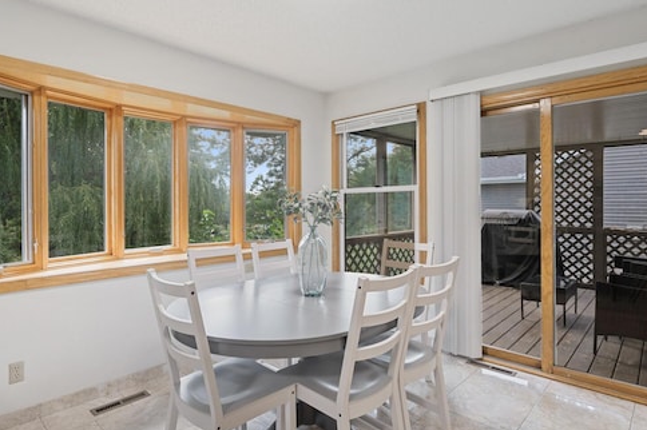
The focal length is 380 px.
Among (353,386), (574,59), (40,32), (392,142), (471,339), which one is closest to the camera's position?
(353,386)

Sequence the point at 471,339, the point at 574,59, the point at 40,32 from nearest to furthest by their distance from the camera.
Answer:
1. the point at 40,32
2. the point at 574,59
3. the point at 471,339

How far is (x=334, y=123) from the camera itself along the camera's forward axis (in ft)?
13.6

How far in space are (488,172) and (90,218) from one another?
124 inches

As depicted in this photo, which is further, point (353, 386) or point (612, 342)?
point (612, 342)

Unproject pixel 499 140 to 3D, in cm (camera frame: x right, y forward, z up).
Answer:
(140, 317, 60)

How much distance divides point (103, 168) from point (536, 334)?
142 inches

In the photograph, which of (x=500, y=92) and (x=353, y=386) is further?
(x=500, y=92)

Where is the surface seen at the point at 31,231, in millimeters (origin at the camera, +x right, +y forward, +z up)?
(-1961, 2420, -113)

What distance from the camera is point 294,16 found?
2.44m

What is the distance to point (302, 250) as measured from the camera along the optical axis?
90.3 inches

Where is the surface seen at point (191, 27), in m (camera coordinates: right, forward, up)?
(-0.91, 2.53, 1.29)

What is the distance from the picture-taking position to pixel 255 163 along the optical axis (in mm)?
3829

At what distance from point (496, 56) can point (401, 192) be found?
1.37 metres

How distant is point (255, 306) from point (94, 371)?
140 cm

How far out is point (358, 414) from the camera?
1620mm

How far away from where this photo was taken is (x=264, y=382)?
1.71m

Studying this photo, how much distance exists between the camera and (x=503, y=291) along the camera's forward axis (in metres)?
3.23

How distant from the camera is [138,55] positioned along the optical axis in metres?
2.64

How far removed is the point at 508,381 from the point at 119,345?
9.11 ft

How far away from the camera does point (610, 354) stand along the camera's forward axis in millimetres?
2846

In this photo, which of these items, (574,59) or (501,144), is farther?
(501,144)

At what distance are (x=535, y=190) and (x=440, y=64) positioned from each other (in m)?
1.30
